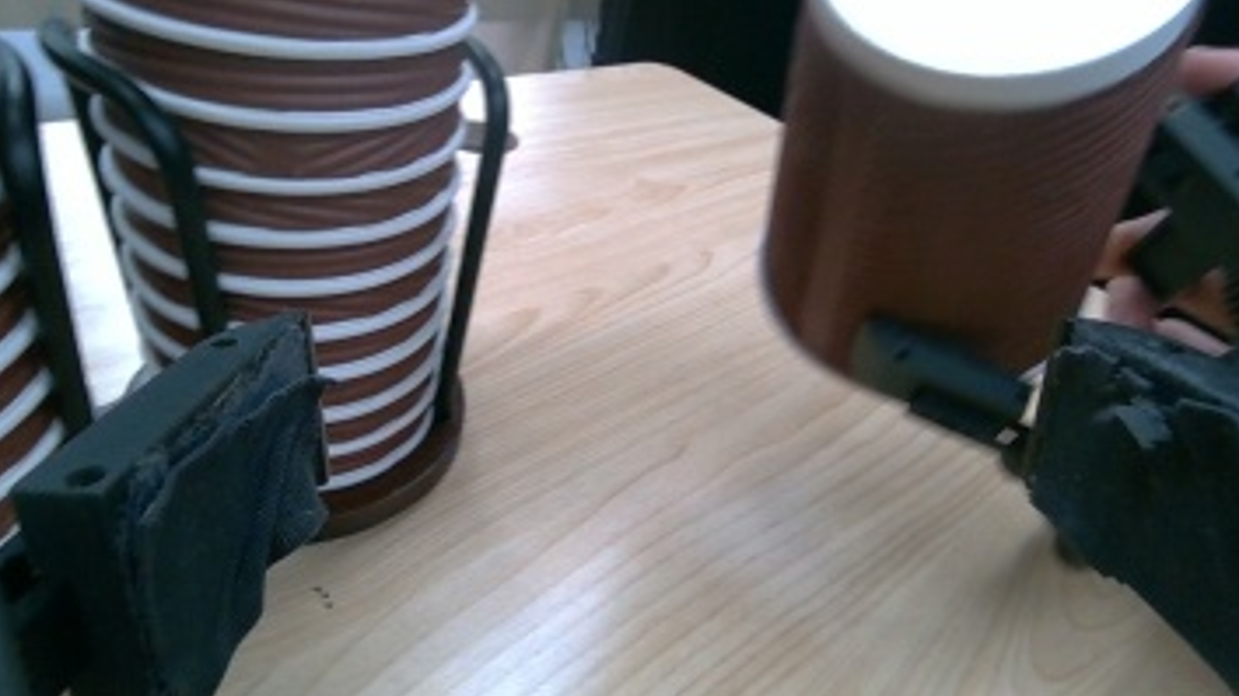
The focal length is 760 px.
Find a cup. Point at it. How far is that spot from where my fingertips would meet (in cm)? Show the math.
Where the fingertips would meet: at (663, 383), depth ≈ 11.4 cm
Cup: at (992, 36), depth ≈ 13.2 cm
Forward = object depth - fingertip depth = 13.2 - 11.4 = 1.8 cm
Right of the fingertips ≈ 5.9 cm
Down from the fingertips ≈ -5.9 cm
Straight-line distance = √(forward² + right² + down²) = √(1.8² + 5.9² + (-5.9)²) = 8.5 cm
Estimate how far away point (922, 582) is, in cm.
24.9
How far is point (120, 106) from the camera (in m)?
0.150
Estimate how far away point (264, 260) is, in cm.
17.2
